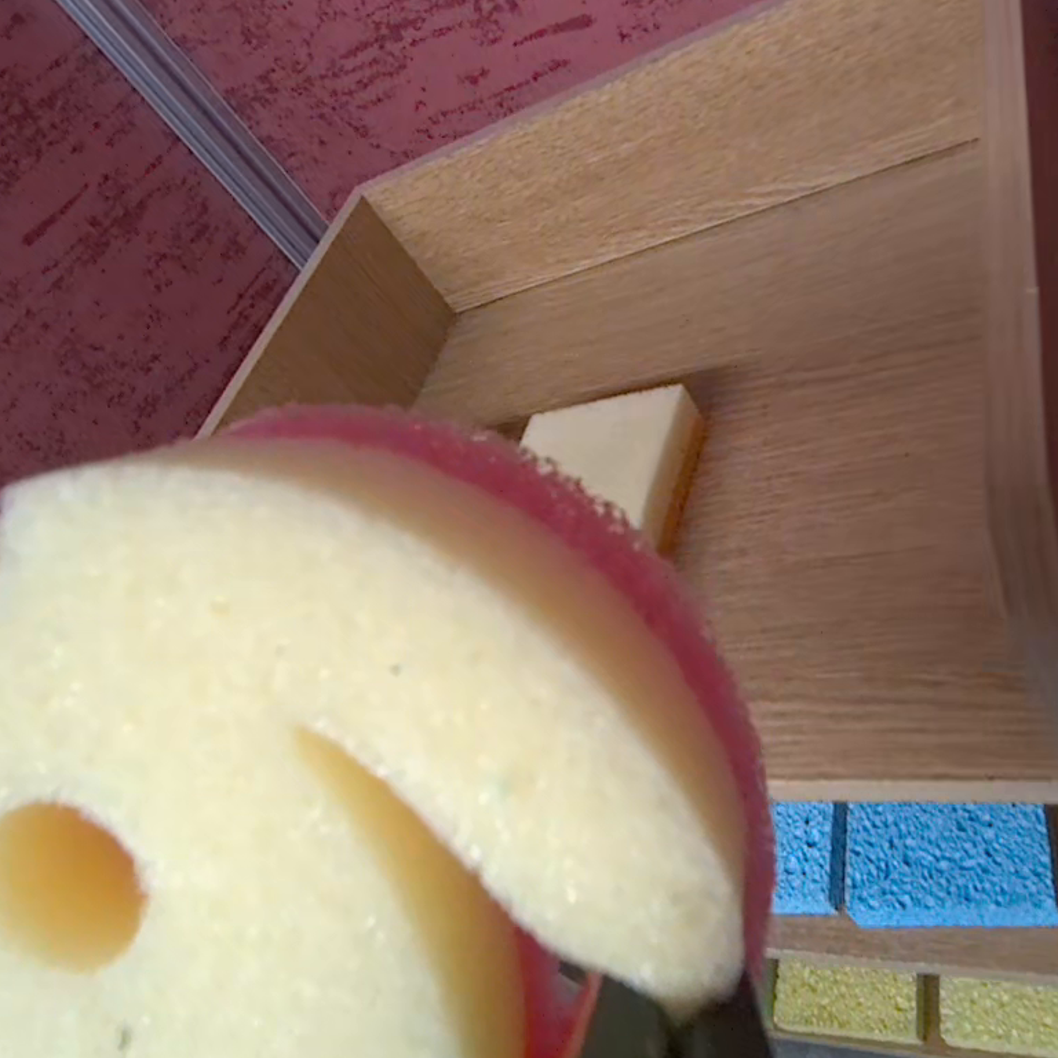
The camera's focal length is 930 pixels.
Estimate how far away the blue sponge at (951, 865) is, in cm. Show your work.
Actual size ~ 7.5 cm
Edge pixels: (846, 865), (1053, 865)
Size in pixels = 1053 - 846 = 207 px
Depth = focal length * actual size / size in pixels = 930 * 7.5 / 207 = 33.7 cm
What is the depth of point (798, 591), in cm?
28.0
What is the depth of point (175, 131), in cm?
74.9
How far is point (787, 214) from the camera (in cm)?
40.6
